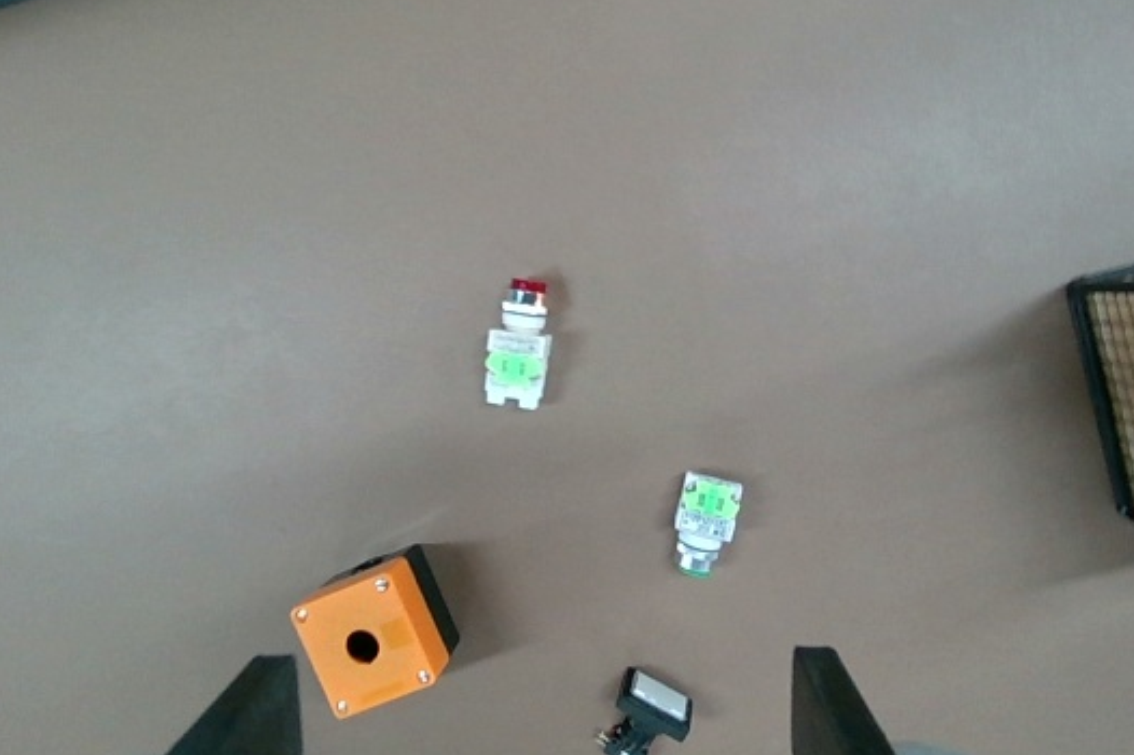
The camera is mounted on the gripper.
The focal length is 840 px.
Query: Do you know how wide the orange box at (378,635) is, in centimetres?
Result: 9 centimetres.
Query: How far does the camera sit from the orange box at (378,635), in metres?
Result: 0.52 metres.
